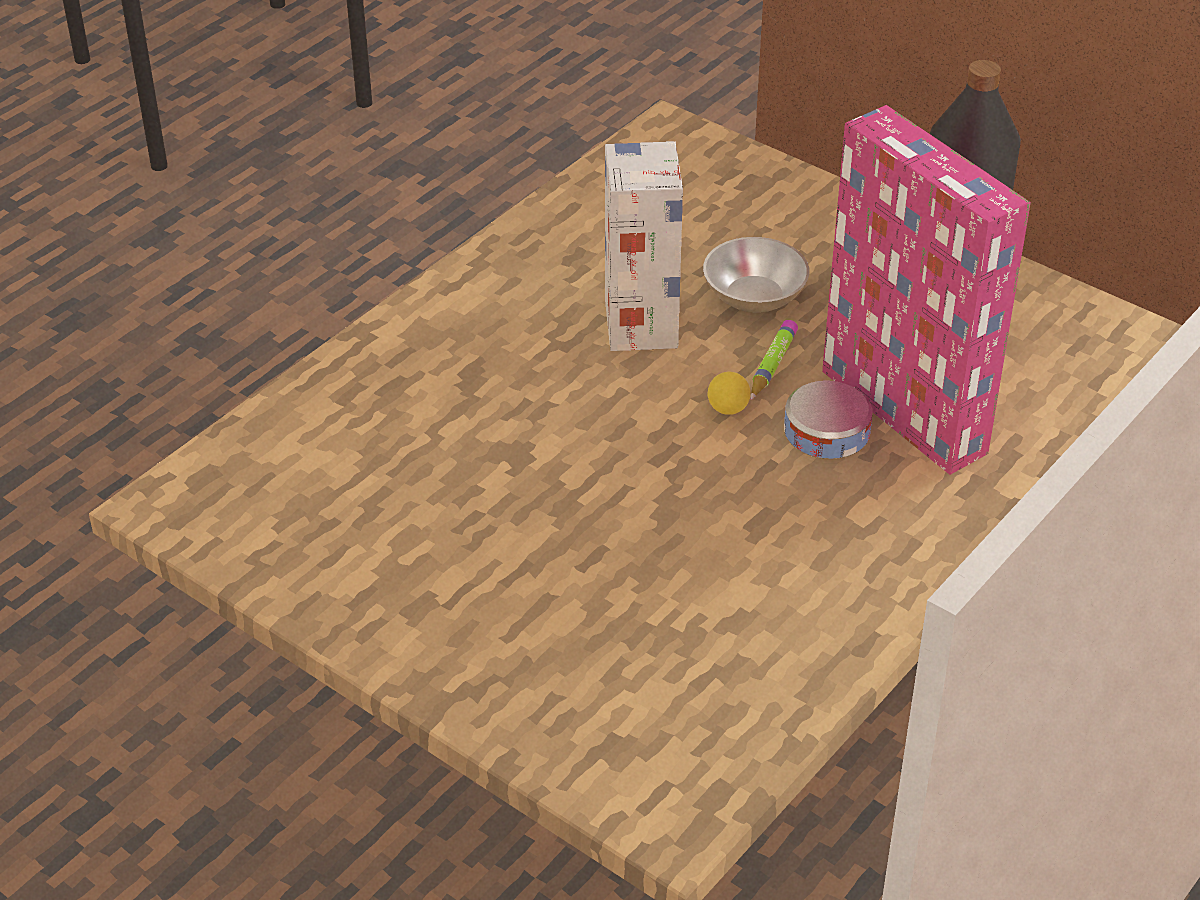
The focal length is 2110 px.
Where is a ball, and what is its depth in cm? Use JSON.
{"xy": [729, 393], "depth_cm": 207.6}
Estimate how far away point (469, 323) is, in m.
2.21
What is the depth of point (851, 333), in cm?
208.0
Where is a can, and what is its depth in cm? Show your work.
Position in the image: (828, 419)
Edge pixels: (784, 420), (871, 420)
Span in pixels = 871 - 784 = 87 px
Real span ≈ 8.4 cm
Distance from the camera = focal length · real span / span in pixels = 2110 · 8.4 / 87 = 203.7 cm
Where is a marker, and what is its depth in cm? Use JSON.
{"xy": [773, 356], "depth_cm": 214.6}
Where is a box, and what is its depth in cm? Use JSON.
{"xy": [922, 285], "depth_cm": 195.1}
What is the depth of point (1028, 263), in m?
2.29
